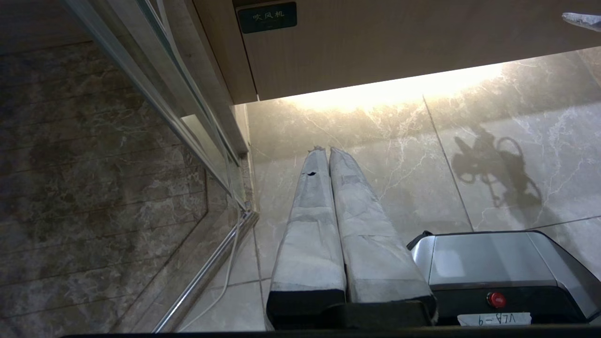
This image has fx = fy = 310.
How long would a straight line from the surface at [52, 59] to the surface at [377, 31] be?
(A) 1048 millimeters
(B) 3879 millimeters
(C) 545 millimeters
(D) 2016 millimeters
A
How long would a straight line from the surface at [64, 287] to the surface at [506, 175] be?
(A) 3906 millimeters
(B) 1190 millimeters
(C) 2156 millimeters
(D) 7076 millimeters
B
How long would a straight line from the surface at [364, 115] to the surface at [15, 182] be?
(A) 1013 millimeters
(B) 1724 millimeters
A
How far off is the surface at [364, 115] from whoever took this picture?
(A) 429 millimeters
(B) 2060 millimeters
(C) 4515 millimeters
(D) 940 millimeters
D
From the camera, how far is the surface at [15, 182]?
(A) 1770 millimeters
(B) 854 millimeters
B
